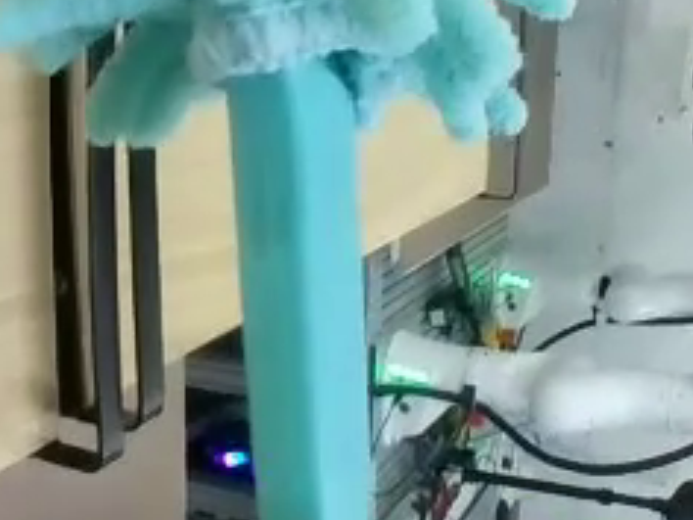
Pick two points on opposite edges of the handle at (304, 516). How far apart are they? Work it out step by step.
Real size: about 1.4 cm
Opposite edges: (258, 519), (375, 513)
Apparent size = sqrt((375 - 258)^2 + (519 - 513)^2) = 117 px
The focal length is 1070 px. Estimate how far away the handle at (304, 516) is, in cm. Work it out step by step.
Distance from the camera = focal length * real size / apparent size = 1070 * 1.4 / 117 = 12.8 cm
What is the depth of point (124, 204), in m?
0.272
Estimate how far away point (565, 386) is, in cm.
185.9
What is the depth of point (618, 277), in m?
2.719
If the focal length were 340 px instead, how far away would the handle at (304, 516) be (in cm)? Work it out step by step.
Distance from the camera = focal length * real size / apparent size = 340 * 1.4 / 117 = 4.1 cm
